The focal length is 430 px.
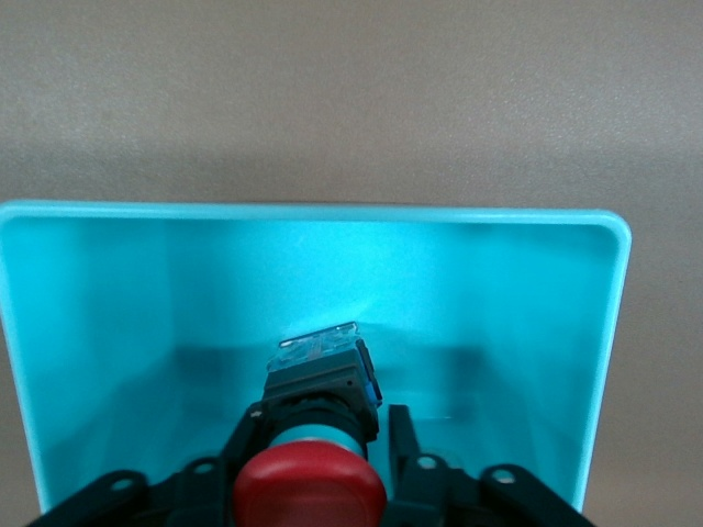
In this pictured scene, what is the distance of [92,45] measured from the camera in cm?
15.0

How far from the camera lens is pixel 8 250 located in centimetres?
9.2

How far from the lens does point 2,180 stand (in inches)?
6.38

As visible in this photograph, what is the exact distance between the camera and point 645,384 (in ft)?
0.62

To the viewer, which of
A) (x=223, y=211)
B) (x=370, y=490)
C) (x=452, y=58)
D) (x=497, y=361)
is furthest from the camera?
(x=497, y=361)

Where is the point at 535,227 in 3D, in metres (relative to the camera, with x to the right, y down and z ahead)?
(0.062, -0.014, 0.145)

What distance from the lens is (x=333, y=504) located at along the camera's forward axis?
0.350ft

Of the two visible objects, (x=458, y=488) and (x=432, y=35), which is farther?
(x=432, y=35)

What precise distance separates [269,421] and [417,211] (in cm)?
8.3

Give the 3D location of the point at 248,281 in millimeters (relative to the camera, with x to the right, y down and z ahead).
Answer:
(-44, 6, 176)

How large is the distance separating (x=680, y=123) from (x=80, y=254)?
21.1cm

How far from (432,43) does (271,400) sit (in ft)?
0.45

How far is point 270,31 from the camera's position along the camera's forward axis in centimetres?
15.0

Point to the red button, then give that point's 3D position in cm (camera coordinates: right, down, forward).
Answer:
(309, 488), at (-1.1, 5.5, 10.6)

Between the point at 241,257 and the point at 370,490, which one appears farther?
the point at 241,257

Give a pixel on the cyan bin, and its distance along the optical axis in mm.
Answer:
(560, 329), 126 mm

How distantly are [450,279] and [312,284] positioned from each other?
2.26 inches

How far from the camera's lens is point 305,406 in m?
0.13

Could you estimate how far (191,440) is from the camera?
182 mm
